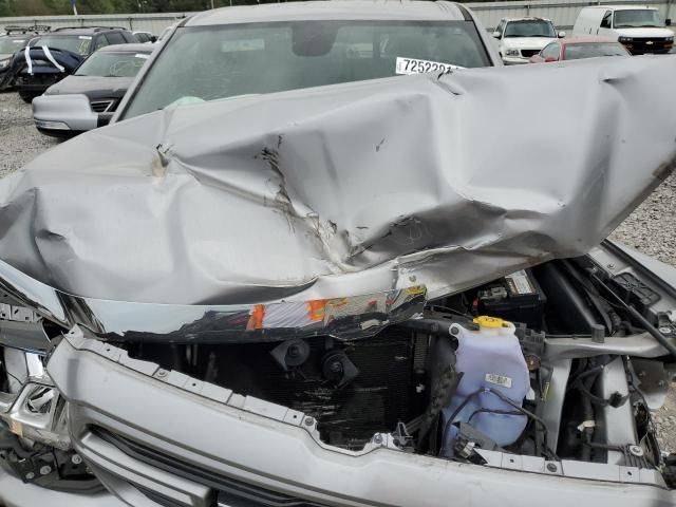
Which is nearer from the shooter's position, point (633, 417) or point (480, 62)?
point (633, 417)

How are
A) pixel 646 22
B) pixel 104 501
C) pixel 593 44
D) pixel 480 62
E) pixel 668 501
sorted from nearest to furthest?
pixel 668 501 < pixel 104 501 < pixel 480 62 < pixel 593 44 < pixel 646 22

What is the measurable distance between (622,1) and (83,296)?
25.9 meters

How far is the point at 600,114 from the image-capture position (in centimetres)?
157

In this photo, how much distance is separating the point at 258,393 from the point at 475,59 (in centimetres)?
193

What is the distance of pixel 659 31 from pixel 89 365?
17.4m

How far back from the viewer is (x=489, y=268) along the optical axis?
5.02 ft

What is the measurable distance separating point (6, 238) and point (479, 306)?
1.38 m

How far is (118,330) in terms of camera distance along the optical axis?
1.43m

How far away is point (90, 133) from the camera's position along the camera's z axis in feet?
6.88

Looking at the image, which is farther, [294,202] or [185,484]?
[294,202]

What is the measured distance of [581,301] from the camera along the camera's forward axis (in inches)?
72.2

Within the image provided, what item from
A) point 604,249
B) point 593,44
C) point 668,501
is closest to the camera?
point 668,501

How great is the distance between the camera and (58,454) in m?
1.59

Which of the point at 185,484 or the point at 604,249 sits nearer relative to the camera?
the point at 185,484

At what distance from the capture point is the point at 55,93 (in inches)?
297

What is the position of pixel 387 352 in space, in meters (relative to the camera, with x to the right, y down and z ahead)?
(0.14, 0.28, 1.64)

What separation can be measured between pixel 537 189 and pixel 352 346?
651 mm

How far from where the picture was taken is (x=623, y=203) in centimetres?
152

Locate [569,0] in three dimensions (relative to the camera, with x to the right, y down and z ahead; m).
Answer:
(8.87, -9.68, 22.17)

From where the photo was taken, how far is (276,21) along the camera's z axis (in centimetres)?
285

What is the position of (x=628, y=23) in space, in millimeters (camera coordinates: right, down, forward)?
(7848, -6196, 15633)

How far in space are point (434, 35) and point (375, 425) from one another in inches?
78.2
